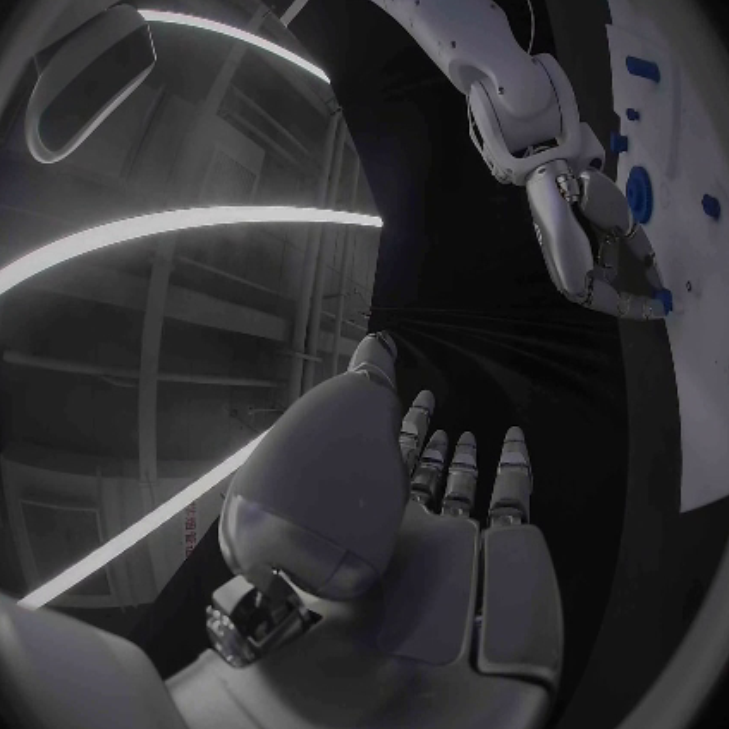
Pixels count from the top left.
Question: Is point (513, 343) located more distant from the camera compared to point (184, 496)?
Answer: no

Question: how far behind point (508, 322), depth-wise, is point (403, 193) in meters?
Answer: around 0.41 meters

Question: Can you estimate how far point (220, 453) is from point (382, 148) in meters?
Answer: around 2.74 meters

